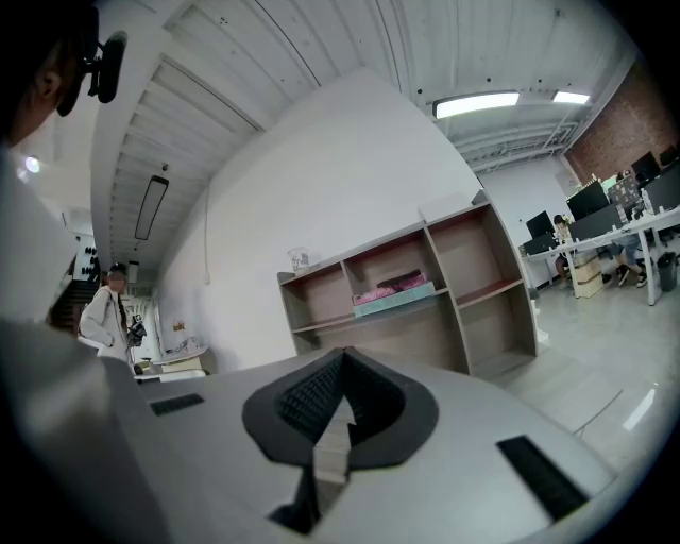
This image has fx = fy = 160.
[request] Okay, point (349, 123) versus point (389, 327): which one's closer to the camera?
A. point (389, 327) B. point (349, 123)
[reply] A.
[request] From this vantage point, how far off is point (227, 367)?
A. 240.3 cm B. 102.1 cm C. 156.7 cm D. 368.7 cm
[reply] B.
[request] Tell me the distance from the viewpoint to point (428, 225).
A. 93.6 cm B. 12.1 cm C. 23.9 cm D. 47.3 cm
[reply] D.
